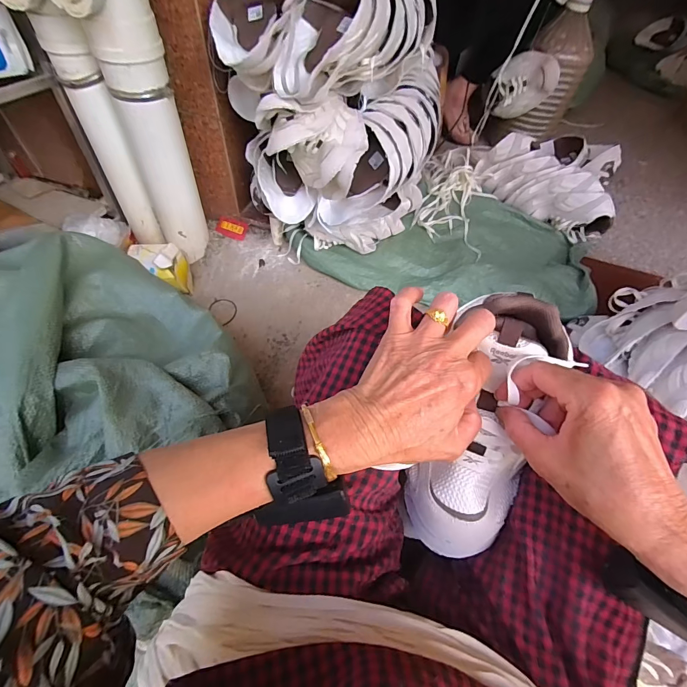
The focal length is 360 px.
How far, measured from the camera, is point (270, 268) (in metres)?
0.927

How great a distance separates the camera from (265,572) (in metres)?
0.284

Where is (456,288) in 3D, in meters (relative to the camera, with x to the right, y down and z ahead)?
(0.268, -0.131, 0.851)

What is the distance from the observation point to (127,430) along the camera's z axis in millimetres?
441

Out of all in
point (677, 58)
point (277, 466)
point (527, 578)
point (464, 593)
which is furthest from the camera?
point (677, 58)

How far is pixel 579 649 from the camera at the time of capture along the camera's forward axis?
0.261 meters

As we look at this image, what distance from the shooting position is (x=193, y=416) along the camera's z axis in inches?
17.84

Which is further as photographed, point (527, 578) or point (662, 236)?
point (662, 236)

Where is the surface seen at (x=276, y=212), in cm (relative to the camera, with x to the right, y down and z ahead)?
(-14.6, -28.4, 78.3)

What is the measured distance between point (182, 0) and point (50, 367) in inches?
25.65

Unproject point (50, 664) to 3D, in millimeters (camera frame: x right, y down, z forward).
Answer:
(-126, 138, 155)

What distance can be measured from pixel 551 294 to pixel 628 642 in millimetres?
709

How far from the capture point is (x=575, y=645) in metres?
0.260

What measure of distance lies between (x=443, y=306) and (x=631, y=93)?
6.793 feet

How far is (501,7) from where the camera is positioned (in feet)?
3.183

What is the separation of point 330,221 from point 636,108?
5.550 ft

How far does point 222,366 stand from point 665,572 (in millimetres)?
502

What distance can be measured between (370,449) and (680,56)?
7.565 ft

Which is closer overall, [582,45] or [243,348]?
[243,348]

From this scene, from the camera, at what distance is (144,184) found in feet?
2.785

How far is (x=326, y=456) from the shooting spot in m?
0.233

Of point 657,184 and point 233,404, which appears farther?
point 657,184

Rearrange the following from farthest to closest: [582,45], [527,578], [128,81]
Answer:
[582,45], [128,81], [527,578]
